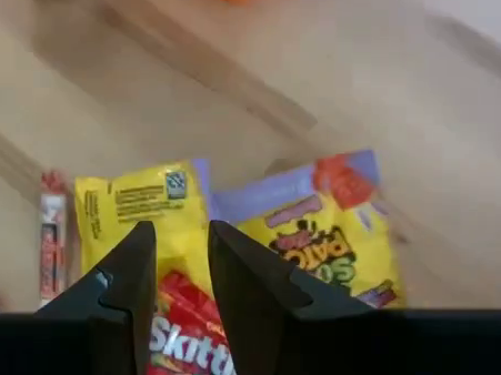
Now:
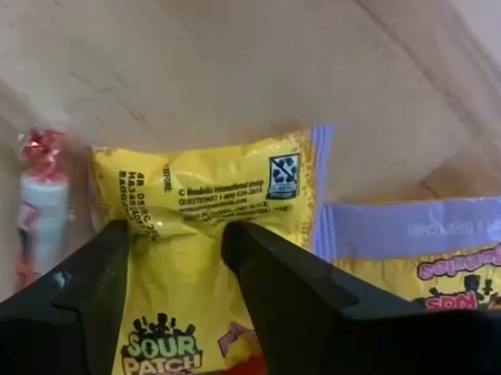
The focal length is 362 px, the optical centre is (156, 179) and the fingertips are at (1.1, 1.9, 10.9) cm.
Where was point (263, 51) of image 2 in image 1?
[154, 115]
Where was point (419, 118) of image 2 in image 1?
[251, 133]
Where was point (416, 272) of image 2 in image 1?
[265, 224]
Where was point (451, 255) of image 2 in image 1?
[282, 208]
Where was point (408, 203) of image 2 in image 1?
[252, 182]
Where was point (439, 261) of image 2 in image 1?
[276, 213]
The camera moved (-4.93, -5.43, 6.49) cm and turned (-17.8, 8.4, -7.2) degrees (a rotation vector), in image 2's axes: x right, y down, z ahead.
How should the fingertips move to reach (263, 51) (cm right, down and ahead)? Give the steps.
In image 1: (154, 115)
Lens distortion: small
Without the rotation = (154, 115) rotated by (17.8, -8.4, 7.2) degrees = (114, -17)
Shift in x = 114 - 263 = -149 px
Pixels from centre = 114 - 156 = -42 px
Depth = (focal length * move right - pixels from centre * move ahead) / shift = (362 * (-4.93) - (-42) * 6.49) / (-149) = (-1784.66 - (-272.58)) / (-149) = -1512.08 / (-149) = 10.1 cm
Right of the camera = (x - centre x) * depth / focal length = (263 - 156) * 10.1 / 362 = 3.0 cm
Down from the camera = (y - centre y) * depth / focal length = (51 - 179) * 10.1 / 362 = -3.6 cm
From the fingertips = (right, down, depth) - fingertips = (3.0, -3.6, 10.1) - (1.1, 1.9, 10.9) = (1.9, -5.5, -0.8) cm
Would the fingertips close on that exact spot? no
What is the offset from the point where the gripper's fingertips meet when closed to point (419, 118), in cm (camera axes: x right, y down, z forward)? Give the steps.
In image 1: (251, 133)
Lens distortion: small
Without the rotation = (251, 133) rotated by (17.8, -8.4, 7.2) degrees = (214, 24)
Shift in x = 214 - 419 = -205 px
Pixels from centre = 214 - 156 = 58 px
Depth = (focal length * move right - pixels from centre * move ahead) / shift = (362 * (-4.93) - 58 * 6.49) / (-205) = (-1784.66 - 376.42) / (-205) = -2161.08 / (-205) = 10.5 cm
Right of the camera = (x - centre x) * depth / focal length = (419 - 156) * 10.5 / 362 = 7.6 cm
Down from the camera = (y - centre y) * depth / focal length = (118 - 179) * 10.5 / 362 = -1.8 cm
From the fingertips = (right, down, depth) - fingertips = (7.6, -1.8, 10.5) - (1.1, 1.9, 10.9) = (6.5, -3.7, -0.4) cm
Would the fingertips close on that exact spot? no
